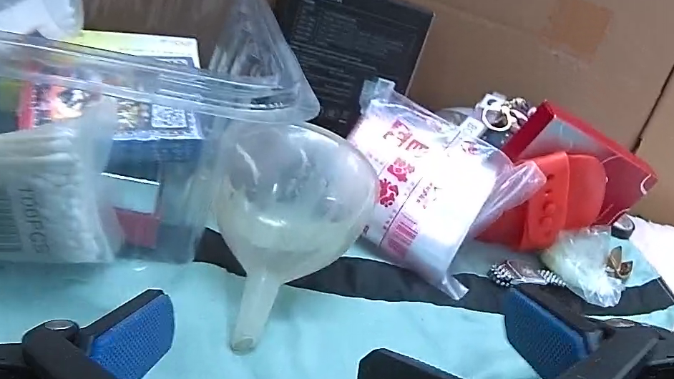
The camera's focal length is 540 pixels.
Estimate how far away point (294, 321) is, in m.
0.26
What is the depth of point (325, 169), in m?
0.27
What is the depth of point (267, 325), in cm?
25.1
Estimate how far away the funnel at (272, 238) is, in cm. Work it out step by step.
Real span ≈ 6.8 cm
Endpoints: (222, 237), (353, 240)
Span in the image = √((353 − 222)² + (240 − 237)²) = 131 px
Depth = focal length × real span ÷ span in the image = 540 × 6.8 ÷ 131 = 28.0 cm
